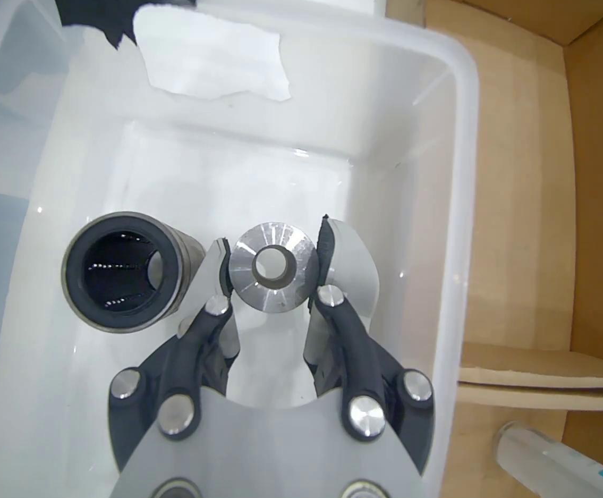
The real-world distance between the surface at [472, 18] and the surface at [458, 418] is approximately 34.9 cm.
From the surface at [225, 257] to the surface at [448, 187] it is 9.6 cm.
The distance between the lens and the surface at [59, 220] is 15.3 cm.
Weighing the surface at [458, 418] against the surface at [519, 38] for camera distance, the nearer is the surface at [458, 418].
